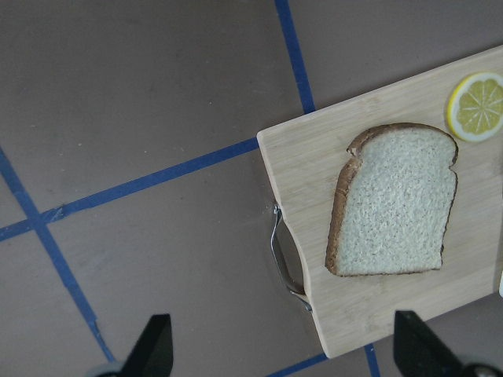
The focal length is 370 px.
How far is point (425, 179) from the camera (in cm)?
30.6
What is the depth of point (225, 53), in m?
0.28
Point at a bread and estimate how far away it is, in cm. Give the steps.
Location: (395, 190)
Edges: (383, 273), (405, 123)
Span in the image = √((405 - 383)² + (273 - 123)²) = 152 px
True span ≈ 13.2 cm
Distance = focal length × true span / span in the image = 370 × 13.2 / 152 = 32.1 cm
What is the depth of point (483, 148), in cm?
32.1
